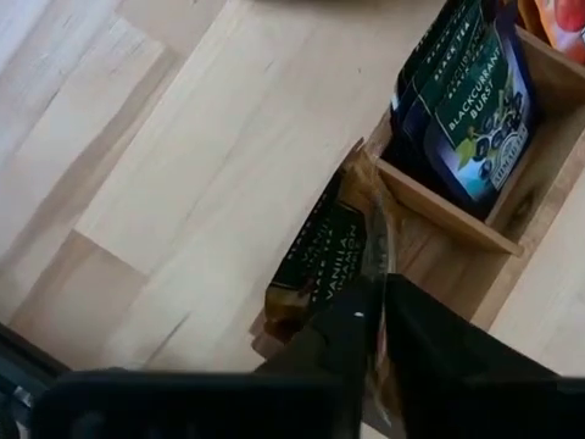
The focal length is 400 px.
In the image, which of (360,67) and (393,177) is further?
(360,67)

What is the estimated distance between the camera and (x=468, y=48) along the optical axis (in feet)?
0.451

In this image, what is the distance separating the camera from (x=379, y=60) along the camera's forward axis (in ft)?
0.687

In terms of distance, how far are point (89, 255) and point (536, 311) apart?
0.766ft

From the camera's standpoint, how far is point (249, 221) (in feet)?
0.682

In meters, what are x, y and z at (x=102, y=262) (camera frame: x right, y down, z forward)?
(-0.097, 0.022, 0.212)

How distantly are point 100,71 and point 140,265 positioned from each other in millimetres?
106

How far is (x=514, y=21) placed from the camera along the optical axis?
0.496 ft

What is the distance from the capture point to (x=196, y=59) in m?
0.216

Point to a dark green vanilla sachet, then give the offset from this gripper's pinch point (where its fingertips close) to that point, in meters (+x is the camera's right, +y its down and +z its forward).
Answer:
[322,259], offset (-0.010, -0.008, 0.018)

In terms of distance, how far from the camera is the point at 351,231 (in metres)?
0.125

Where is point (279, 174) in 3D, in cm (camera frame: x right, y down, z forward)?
(-0.6, -2.3, 20.9)

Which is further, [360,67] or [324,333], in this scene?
[360,67]

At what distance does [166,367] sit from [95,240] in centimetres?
7.5

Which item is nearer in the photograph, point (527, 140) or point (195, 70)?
point (527, 140)

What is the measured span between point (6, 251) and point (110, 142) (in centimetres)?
7.8

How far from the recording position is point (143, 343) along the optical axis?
0.207 metres

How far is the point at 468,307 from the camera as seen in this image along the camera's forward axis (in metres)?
0.155
